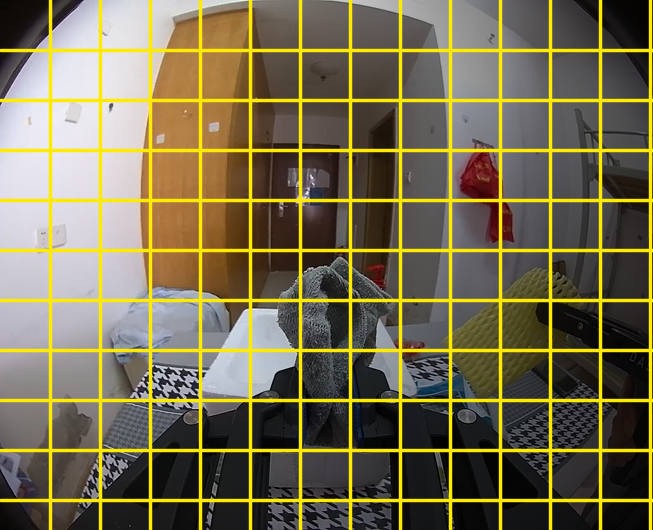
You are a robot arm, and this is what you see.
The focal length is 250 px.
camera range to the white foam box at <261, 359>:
33 cm
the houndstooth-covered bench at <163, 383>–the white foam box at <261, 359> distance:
23 cm
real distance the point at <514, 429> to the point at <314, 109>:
410 cm
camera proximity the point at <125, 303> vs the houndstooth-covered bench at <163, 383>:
the houndstooth-covered bench at <163, 383>
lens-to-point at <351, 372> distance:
10 cm
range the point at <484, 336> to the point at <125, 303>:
157 cm
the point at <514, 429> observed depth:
28 cm
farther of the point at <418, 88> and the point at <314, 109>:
the point at <314, 109>
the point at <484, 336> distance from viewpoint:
16 cm
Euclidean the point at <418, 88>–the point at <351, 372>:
213 cm
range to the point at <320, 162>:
361 cm
